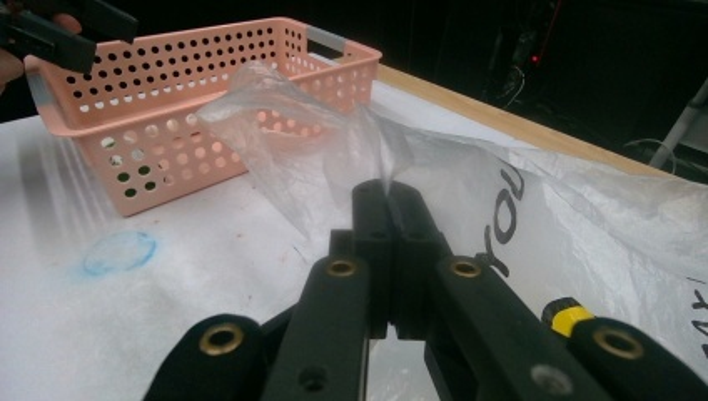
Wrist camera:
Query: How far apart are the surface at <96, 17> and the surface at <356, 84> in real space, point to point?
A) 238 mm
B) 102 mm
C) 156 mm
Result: A
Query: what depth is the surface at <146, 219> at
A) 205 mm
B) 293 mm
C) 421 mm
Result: B
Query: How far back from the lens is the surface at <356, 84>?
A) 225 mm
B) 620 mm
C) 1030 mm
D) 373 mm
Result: D
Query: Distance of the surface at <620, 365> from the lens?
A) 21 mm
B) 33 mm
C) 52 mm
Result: C
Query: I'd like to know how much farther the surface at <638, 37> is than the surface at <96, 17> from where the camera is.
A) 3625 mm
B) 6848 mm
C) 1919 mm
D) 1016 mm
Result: D
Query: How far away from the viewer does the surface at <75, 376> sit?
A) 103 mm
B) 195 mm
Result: B
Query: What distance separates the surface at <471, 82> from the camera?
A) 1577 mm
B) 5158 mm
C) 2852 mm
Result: A
